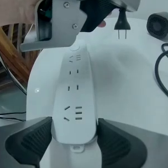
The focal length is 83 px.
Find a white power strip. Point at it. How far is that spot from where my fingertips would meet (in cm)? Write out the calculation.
Where the fingertips would meet: pixel (71, 117), depth ≈ 10.7 cm
White power strip: pixel (75, 99), depth ≈ 10.3 cm
Forward = object depth - fingertip depth = 10.3 - 10.7 = -0.4 cm
Right of the fingertips ≈ 0.6 cm
Down from the fingertips ≈ -2.7 cm
Straight-line distance = √(forward² + right² + down²) = √((-0.4)² + 0.6² + (-2.7)²) = 2.8 cm
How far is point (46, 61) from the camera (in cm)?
23.8
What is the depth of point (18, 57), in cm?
96.3
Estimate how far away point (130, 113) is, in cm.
10.1
